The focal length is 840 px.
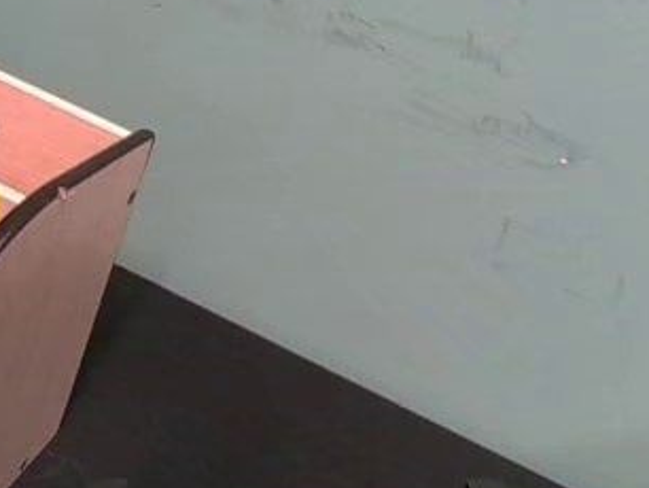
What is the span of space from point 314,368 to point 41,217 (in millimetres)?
262

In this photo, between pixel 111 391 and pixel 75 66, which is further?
pixel 75 66

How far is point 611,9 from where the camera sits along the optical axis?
1.260 feet

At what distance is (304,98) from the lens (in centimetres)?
42.8

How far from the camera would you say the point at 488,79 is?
0.406m

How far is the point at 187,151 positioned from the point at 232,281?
78 mm

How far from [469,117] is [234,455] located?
19.6cm

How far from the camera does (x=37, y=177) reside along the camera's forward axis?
28.8 cm

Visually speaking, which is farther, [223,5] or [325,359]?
[325,359]

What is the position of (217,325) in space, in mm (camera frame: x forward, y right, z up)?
(452, -59, -44)

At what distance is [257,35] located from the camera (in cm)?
42.2

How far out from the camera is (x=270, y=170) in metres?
0.446

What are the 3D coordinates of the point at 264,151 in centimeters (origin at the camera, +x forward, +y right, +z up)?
(44.3, -3.3, 4.9)

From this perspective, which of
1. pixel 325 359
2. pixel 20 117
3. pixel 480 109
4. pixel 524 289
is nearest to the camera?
pixel 20 117

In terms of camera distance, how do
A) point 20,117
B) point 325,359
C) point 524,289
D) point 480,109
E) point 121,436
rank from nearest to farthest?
point 20,117
point 121,436
point 480,109
point 524,289
point 325,359

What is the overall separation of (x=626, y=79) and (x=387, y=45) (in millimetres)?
111

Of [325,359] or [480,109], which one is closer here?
[480,109]

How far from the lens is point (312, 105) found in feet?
1.406

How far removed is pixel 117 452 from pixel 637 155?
0.273m

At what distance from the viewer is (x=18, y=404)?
0.876 ft

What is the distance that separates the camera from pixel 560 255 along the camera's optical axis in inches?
16.90

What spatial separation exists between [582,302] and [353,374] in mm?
129

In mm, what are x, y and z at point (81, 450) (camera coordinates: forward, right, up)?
(335, -99, -84)
